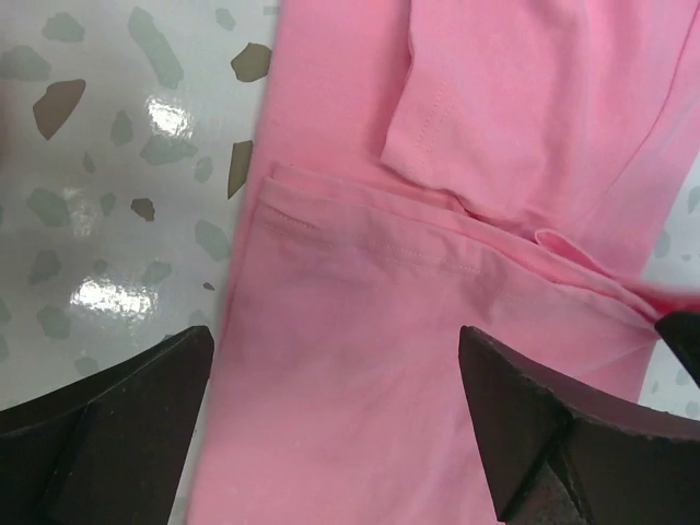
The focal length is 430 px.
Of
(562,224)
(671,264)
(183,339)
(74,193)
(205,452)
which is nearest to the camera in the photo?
(183,339)

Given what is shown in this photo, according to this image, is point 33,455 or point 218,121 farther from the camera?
point 218,121

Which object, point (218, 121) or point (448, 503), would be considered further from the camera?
point (448, 503)

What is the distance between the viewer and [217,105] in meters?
0.18

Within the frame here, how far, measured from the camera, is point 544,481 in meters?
0.08

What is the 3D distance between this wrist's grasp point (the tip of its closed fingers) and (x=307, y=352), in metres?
0.07

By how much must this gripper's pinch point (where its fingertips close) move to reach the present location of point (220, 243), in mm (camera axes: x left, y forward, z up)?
(55, 48, 35)

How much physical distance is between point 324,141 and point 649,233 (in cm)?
20.5

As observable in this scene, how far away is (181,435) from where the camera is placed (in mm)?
122

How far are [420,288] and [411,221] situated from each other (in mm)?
36

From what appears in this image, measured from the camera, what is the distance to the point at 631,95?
0.23 metres

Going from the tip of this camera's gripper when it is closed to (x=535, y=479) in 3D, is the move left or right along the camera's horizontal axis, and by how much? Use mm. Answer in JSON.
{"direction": "right", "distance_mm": 45}

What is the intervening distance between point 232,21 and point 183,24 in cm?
2.0

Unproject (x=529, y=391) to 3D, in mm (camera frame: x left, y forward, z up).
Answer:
(-37, 90, -27)

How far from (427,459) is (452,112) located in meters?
0.19

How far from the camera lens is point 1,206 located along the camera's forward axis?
0.17 metres

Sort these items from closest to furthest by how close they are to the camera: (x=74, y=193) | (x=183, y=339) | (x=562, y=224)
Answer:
(x=183, y=339) → (x=74, y=193) → (x=562, y=224)

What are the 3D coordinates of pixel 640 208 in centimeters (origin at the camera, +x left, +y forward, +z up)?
(-16.9, 25.2, 3.4)

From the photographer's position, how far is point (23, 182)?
172 mm

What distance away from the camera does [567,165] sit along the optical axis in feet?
0.77

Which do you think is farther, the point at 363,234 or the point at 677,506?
the point at 363,234

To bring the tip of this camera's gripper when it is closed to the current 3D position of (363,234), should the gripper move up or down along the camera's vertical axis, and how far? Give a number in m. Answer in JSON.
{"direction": "up", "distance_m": 0.040}

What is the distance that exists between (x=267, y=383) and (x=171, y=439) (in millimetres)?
101

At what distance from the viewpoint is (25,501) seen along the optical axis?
0.07 meters

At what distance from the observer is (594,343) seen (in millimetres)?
233

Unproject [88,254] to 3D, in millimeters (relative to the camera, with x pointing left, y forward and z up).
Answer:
(117, 183, 5)

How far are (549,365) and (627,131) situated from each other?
5.49 inches
